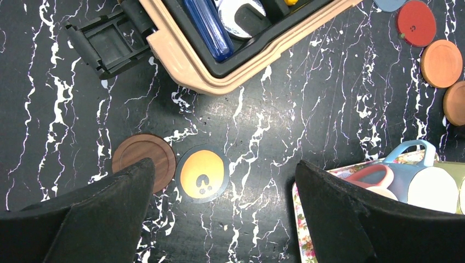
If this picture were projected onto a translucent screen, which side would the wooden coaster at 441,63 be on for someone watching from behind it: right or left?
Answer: left
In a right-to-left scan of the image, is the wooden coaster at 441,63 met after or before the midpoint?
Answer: before
